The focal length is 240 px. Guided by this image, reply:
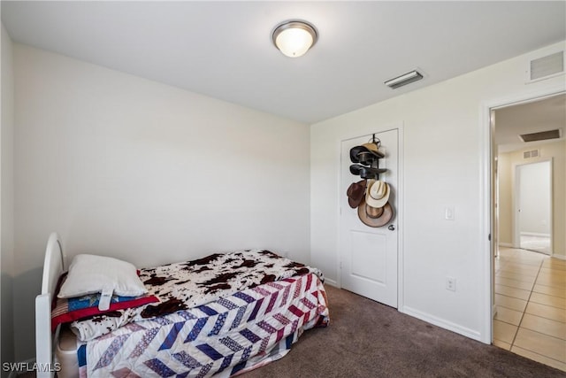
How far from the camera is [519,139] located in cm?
447

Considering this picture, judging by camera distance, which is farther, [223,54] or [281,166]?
[281,166]

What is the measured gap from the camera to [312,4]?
1.43 metres

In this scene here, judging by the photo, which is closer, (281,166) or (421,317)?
(421,317)

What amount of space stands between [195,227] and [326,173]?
1.96 metres

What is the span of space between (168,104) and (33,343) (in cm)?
223

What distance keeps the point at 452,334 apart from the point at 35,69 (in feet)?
13.6

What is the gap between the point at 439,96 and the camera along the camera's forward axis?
2.42 m

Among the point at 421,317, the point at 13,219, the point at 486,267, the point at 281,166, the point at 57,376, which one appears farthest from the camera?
the point at 281,166

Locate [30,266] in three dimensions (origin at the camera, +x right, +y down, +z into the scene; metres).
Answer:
(-1.89, 0.58, 1.81)

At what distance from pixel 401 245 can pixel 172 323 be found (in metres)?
2.33

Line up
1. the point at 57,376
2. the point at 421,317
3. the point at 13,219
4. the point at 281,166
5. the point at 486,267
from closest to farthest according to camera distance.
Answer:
the point at 57,376, the point at 13,219, the point at 486,267, the point at 421,317, the point at 281,166

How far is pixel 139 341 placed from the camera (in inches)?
54.9

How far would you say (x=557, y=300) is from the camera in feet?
9.57

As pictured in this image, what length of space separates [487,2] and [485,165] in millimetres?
1266

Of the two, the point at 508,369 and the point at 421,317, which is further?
the point at 421,317

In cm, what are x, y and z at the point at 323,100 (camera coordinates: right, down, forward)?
(48, -105, 288)

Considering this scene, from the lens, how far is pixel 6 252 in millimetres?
1600

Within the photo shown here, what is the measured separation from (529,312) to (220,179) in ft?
12.2

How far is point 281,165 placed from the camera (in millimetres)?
3467

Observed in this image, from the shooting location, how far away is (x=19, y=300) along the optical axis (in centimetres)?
176

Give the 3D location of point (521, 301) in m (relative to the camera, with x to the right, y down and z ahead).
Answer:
(2.87, 1.35, 2.91)

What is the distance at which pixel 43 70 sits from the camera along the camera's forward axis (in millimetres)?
1890
